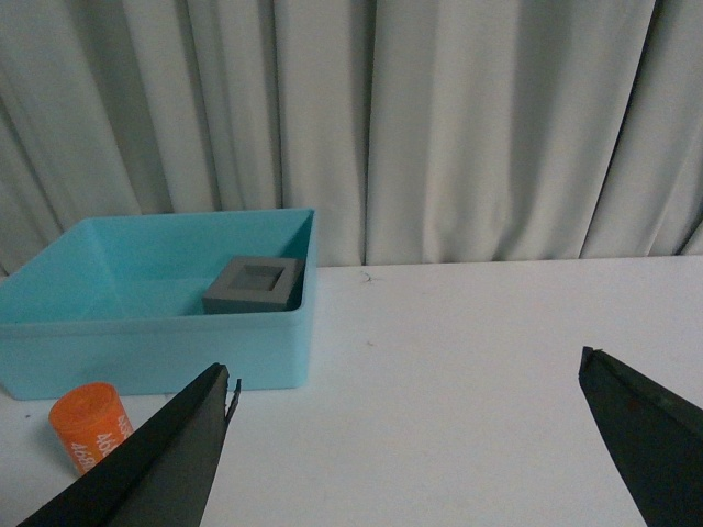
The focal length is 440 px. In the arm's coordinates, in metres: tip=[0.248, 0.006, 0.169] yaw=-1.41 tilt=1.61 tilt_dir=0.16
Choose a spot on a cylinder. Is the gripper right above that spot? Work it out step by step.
Cylinder: pixel (90, 427)
Going straight down, the gripper lands: below the picture
Gap right in the picture ≈ -0.208 m
Gap up in the picture ≈ 0.148 m
Picture right, in the arm's axes = (cos(yaw), sin(yaw)) = (cos(-1.41), sin(-1.41)) = (0.160, -0.987)
Picture up, in the arm's axes = (-sin(yaw), cos(yaw)) = (0.987, 0.160)
Move = gap right × picture right + gap up × picture up = -0.208 × (0.160, -0.987) + 0.148 × (0.987, 0.160) = (0.113, 0.229) m
New position = tip + move = (0.248, 0.006) + (0.113, 0.229) = (0.361, 0.235) m
Length of the move = √(0.113² + 0.229²) = 0.255 m
Lined up (within 0.02 m)? 0.255 ≥ 0.02, so no
